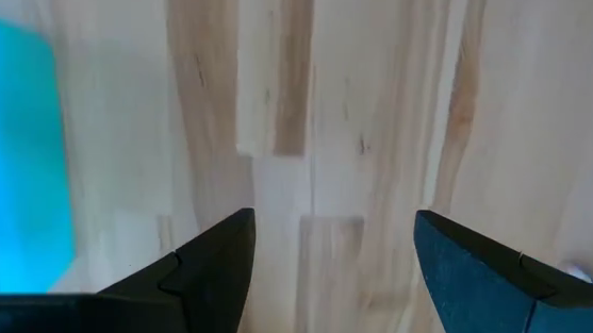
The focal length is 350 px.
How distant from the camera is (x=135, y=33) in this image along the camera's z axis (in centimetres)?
21.2

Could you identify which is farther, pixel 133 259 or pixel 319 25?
pixel 133 259

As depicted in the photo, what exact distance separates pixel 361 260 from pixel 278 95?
5.02 inches

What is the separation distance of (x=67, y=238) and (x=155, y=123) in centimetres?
10.8

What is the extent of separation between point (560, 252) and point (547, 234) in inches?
0.70

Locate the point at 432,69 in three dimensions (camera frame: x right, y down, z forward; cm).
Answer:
(8.3, -5.9, 20.8)

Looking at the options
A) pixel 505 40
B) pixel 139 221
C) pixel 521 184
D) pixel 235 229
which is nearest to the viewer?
pixel 235 229

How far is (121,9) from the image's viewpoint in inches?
8.24

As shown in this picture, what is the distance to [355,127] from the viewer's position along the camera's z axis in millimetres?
219

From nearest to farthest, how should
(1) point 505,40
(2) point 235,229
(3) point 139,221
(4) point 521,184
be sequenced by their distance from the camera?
(2) point 235,229 < (1) point 505,40 < (4) point 521,184 < (3) point 139,221

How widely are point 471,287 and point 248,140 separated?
172 mm

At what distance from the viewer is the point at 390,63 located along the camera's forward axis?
208 mm

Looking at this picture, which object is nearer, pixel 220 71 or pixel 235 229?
pixel 235 229

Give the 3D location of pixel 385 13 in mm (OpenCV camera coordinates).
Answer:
(52, -90, 201)

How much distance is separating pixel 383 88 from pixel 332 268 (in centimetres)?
12.9

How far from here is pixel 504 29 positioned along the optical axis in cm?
19.9

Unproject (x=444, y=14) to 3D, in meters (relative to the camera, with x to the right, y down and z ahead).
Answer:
(0.087, -0.089, 0.199)

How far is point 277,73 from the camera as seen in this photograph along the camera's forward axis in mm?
214

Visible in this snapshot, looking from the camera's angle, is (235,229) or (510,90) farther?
(510,90)

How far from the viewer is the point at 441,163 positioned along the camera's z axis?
8.73 inches

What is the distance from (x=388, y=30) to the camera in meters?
0.204

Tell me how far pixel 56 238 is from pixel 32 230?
1.02 inches

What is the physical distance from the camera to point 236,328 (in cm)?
8.8
